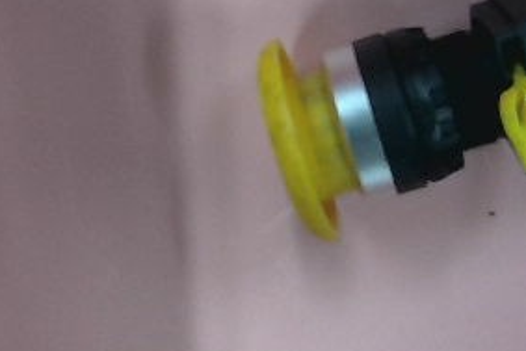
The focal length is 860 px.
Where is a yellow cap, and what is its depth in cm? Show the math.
Position in the image: (313, 147)
Endpoints: (277, 42), (339, 233)
Size in the image = sqrt((339 - 277)^2 + (233 - 42)^2) = 201 px
Physical size: about 3.7 cm
Distance = focal length * physical size / size in the image = 860 * 3.7 / 201 = 15.8 cm
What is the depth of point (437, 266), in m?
0.192
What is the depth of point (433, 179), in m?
0.152
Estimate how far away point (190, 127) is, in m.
0.183
